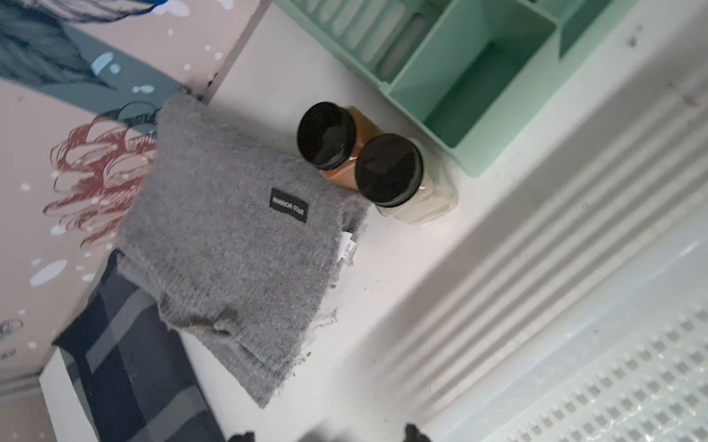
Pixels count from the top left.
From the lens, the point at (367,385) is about 33.5 centimetres away.
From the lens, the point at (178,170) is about 40.8 centimetres away.
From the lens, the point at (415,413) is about 31.3 centimetres away.
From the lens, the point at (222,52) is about 49.5 centimetres away.
